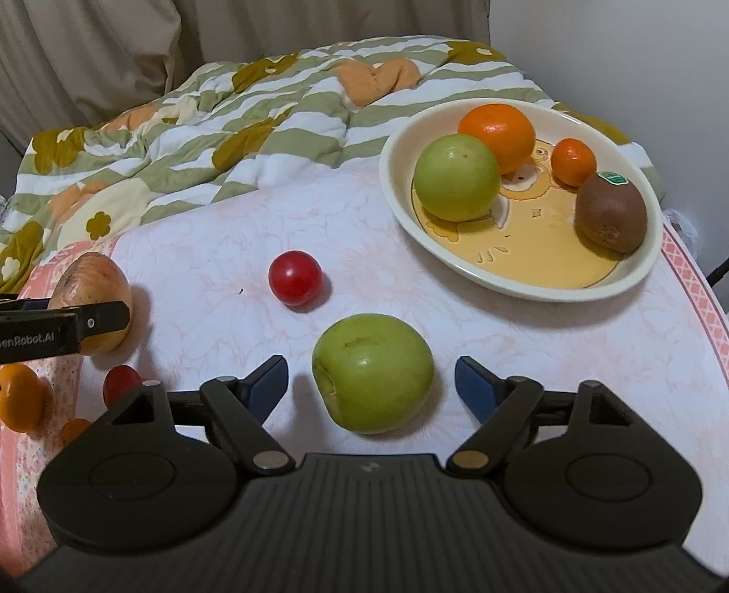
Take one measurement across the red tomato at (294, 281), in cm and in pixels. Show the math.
Actual size ≈ 3.1 cm
Edge pixels: (275, 296), (318, 264)
Size in the image = √((318 - 275)² + (296 - 264)²) = 54 px
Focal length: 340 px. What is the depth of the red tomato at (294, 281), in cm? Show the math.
Depth = focal length · actual size / size in the image = 340 · 3.1 / 54 = 19.5 cm
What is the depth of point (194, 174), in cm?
60.4
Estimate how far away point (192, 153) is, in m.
0.643
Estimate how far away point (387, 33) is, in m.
1.083
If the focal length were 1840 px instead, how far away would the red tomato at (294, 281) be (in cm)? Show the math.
Depth = focal length · actual size / size in the image = 1840 · 3.1 / 54 = 105.6 cm
